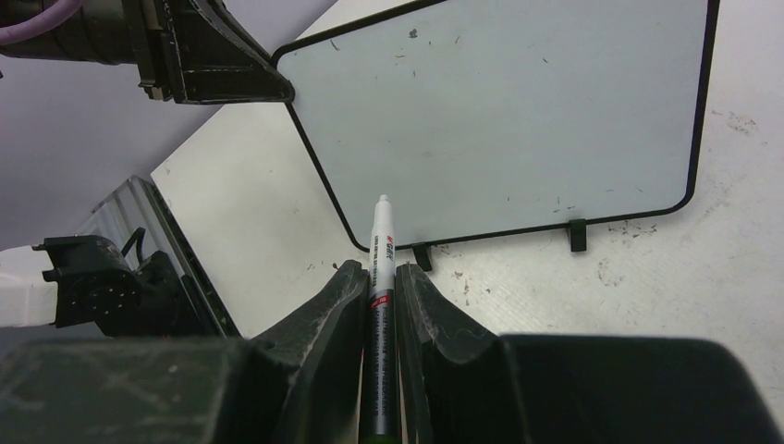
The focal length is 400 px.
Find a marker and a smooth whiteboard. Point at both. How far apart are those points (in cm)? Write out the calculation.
Marker: at (379, 404), depth ≈ 9.6 cm
Smooth whiteboard: at (502, 111), depth ≈ 30.7 cm
Difference across the image ≈ 15.6 cm
Depth difference = 30.7 − 9.6 = 21.1 cm
Total distance = √(difference across the image² + depth difference²) = √(15.6² + 21.1²) = 26.2 cm
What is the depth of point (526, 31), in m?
0.265
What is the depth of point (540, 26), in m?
0.263
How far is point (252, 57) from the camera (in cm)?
29.9
